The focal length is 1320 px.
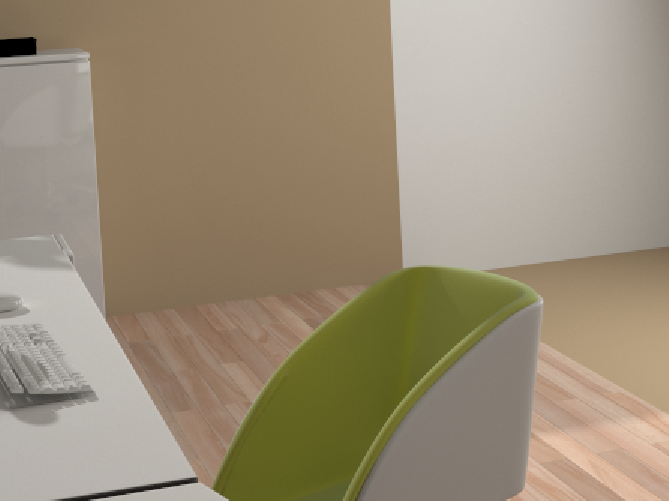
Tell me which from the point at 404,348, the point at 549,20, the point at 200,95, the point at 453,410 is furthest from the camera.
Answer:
the point at 549,20

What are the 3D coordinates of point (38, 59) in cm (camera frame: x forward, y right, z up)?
(475, -108, 69)

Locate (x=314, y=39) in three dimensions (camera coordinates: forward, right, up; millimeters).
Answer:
(5453, -83, 874)

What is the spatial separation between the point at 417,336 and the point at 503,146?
3.35 meters

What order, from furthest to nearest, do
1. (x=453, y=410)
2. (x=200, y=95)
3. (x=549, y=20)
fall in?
(x=549, y=20)
(x=200, y=95)
(x=453, y=410)

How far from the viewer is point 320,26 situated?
545 cm

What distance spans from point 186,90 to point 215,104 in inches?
5.2

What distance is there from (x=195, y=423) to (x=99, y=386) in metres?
1.88

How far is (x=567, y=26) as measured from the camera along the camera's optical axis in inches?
229

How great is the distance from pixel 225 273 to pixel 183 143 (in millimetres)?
575

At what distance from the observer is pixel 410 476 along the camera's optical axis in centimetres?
219

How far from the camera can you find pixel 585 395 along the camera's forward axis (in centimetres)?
427

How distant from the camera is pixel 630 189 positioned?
6059mm

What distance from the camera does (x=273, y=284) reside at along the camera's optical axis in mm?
5610

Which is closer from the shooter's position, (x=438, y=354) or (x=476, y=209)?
(x=438, y=354)

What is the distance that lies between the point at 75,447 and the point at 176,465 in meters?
0.18

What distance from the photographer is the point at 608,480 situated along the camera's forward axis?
363 cm

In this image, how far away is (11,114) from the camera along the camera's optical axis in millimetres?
4762

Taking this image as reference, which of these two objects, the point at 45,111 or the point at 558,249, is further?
the point at 558,249

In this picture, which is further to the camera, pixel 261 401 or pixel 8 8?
pixel 8 8

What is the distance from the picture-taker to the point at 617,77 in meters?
5.93

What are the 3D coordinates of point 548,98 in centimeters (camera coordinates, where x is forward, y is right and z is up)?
(584, 95, 67)

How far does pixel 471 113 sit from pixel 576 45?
0.58m
